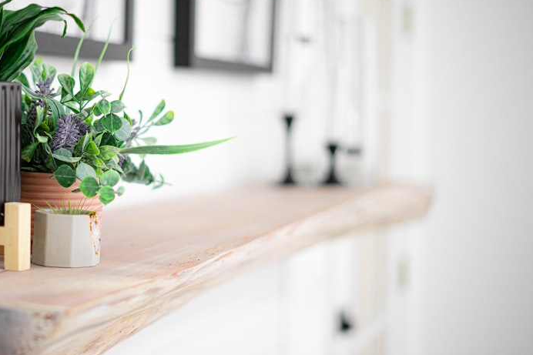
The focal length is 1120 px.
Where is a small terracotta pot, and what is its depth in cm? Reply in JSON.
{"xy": [53, 195], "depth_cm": 118.5}
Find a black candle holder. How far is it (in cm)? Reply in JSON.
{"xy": [288, 150], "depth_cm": 222.3}
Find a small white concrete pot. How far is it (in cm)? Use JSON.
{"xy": [66, 239], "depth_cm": 112.9}
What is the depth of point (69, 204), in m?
1.173
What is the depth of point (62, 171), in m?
1.142
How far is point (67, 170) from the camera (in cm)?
114.2
